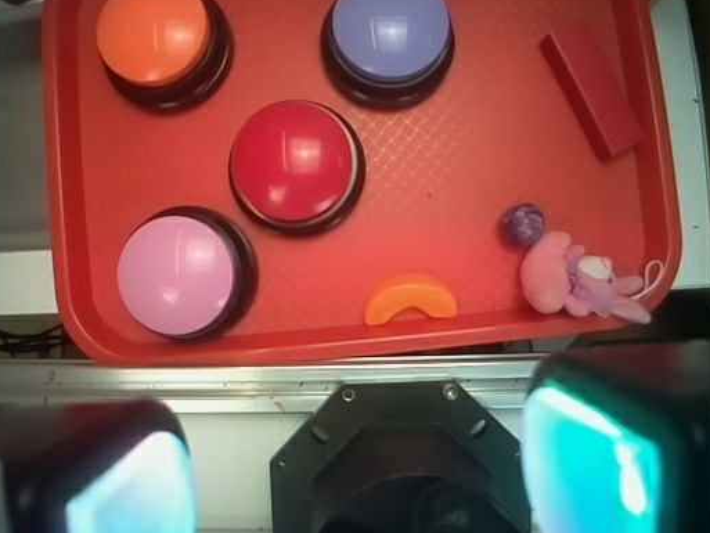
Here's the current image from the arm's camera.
For this image, determine the depth of the tiny purple speckled ball near <522, 223>. A rough figure will do.
approx. 28 centimetres
what depth is the pink plush toy near <572, 278> at
A rough figure will do.
approx. 27 centimetres
What's the length of the vector from the pink plush toy near <572, 278> to the tiny purple speckled ball near <522, 223>? A rough figure will do.
approx. 5 centimetres
Can you tell how far the purple button near <388, 24> is from the camera? A rough figure will do.
approx. 27 centimetres
What is the distance between the camera and the point at <512, 186>? A rough figure will do.
approx. 30 centimetres
Distance of the point at <343, 94> from the lens? A rough figure will do.
approx. 30 centimetres
From this vantage point, how far off is the point at <212, 357>? A rough figure will do.
approx. 29 centimetres
